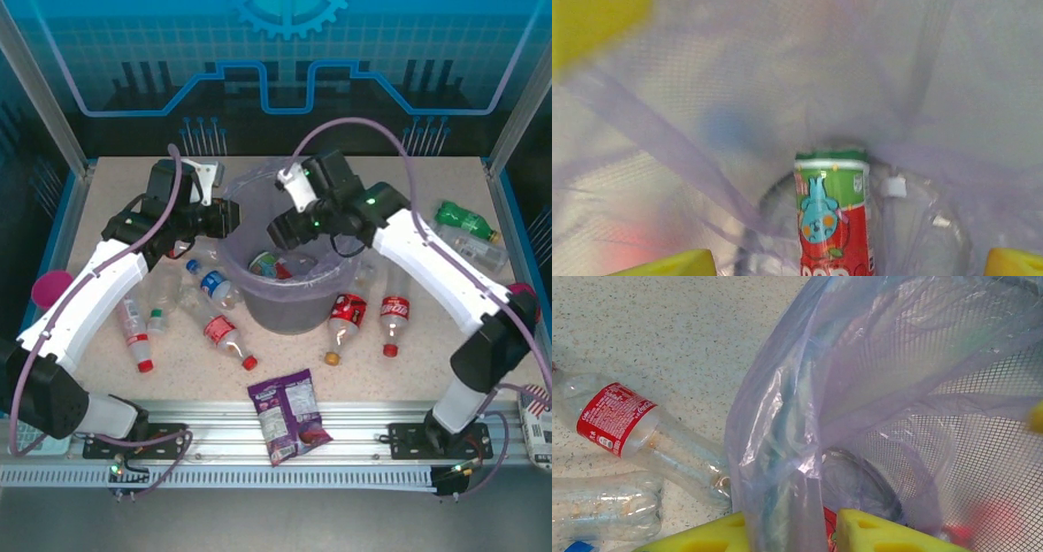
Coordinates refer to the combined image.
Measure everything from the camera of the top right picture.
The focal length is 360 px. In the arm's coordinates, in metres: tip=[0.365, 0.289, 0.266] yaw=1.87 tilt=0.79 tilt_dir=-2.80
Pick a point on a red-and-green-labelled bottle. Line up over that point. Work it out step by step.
Red-and-green-labelled bottle: pixel (832, 231)
Spot straight below the gripper: (860, 259)
Error right in the image ≈ -0.021 m
Error up in the image ≈ 0.021 m
Image right, in the arm's axes = (cos(yaw), sin(yaw)) = (cos(1.87), sin(1.87)) = (-0.295, 0.956)
Image up, in the arm's axes = (-sin(yaw), cos(yaw)) = (-0.956, -0.295)
Move = error right × image right + error up × image up = -0.021 × (-0.295, 0.956) + 0.021 × (-0.956, -0.295) = (-0.014, -0.026) m
Target = tip + move = (0.365, 0.289) + (-0.014, -0.026) = (0.351, 0.263) m
Distance to move = √((-0.014)² + (-0.026)²) = 0.030 m
Already lined up (within 0.02 m)? 0.030 ≥ 0.02, so no
